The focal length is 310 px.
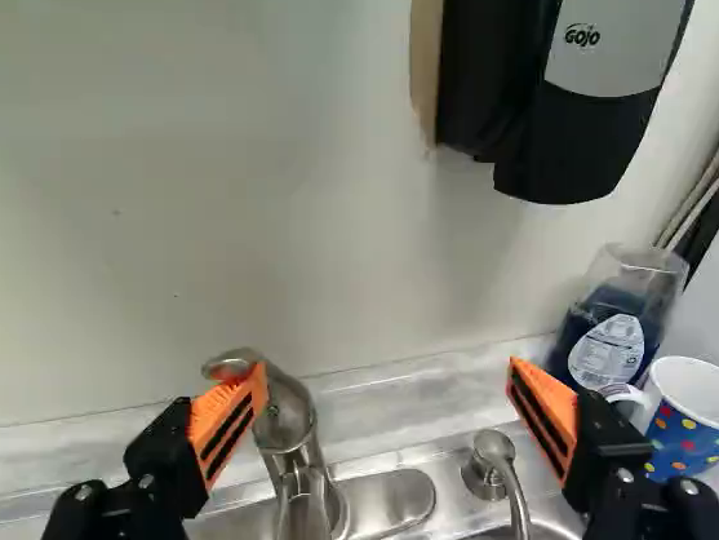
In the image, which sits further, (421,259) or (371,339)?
(371,339)

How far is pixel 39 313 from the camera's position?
0.267m

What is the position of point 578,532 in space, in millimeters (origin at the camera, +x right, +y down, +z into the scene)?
(221, 265, 271)

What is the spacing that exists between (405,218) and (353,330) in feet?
0.433

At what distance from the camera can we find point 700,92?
0.260m

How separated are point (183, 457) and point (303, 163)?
8.06 inches

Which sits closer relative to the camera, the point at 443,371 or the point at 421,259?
the point at 421,259

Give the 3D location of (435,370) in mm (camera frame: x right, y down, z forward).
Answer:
(93, 122, 363)

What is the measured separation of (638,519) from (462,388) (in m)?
0.308

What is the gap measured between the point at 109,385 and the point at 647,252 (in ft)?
1.817

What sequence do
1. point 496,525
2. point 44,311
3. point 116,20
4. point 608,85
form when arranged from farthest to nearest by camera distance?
point 496,525 > point 44,311 > point 116,20 > point 608,85

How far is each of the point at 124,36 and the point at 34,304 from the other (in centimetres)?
21.8

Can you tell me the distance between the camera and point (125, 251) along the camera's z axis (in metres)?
0.257

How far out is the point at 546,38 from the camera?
0.151m

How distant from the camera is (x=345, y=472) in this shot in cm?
34.3

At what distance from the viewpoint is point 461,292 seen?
33.4 centimetres

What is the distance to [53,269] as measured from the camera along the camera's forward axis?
0.833 ft

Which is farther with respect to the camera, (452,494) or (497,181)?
(452,494)

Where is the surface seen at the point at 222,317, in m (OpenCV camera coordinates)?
(-0.128, 0.045, 0.298)

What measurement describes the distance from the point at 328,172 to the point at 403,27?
10.9cm

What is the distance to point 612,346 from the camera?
297 mm

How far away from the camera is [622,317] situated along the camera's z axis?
0.280m

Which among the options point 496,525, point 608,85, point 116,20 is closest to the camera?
point 608,85
